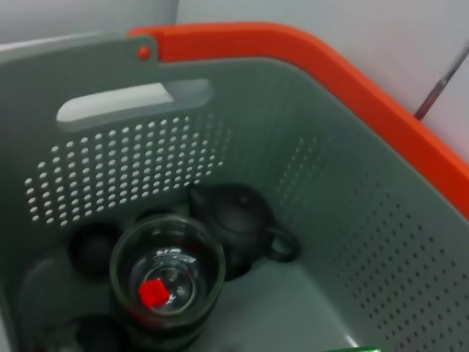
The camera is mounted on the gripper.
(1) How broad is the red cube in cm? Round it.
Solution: 2
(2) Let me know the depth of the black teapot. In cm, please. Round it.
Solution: 38
